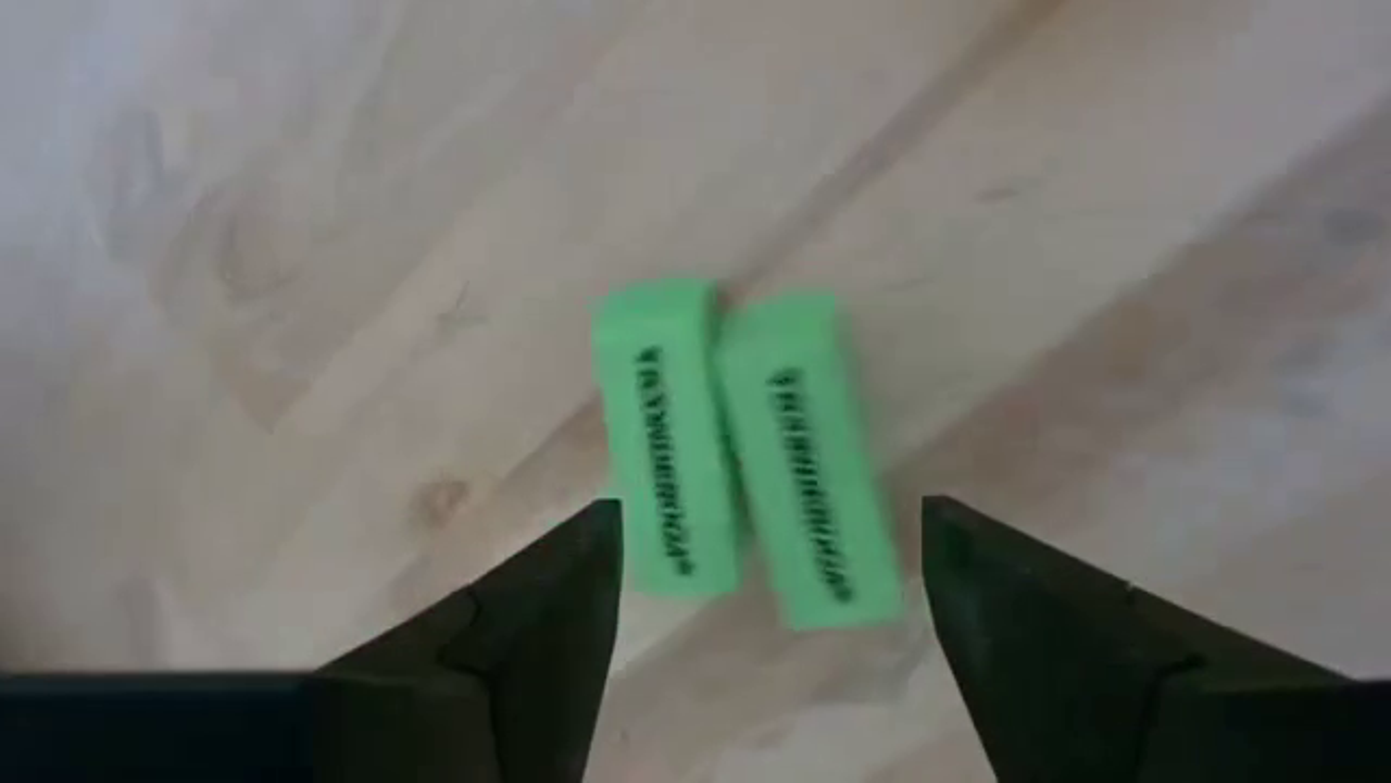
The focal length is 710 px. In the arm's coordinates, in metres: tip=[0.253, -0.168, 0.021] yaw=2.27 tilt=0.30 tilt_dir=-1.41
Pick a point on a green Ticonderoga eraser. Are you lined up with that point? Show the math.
Green Ticonderoga eraser: at (785, 368)
Going straight down, the gripper lands at: (782, 490)
Error right in the image: about 0.001 m
Error up in the image: about 0.021 m
Image right, in the arm's axes = (cos(yaw), sin(yaw)) = (cos(2.27), sin(2.27)) = (-0.644, 0.765)
Image up, in the arm's axes = (-sin(yaw), cos(yaw)) = (-0.765, -0.644)
Move = error right * image right + error up * image up = 0.001 * (-0.644, 0.765) + 0.021 * (-0.765, -0.644) = (-0.017, -0.013) m
Target = tip + move = (0.253, -0.168) + (-0.017, -0.013) = (0.236, -0.181) m
Distance to move = sqrt((-0.017)^2 + (-0.013)^2) = 0.021 m
Lined up (within 0.02 m)? 0.021 >= 0.02, so no
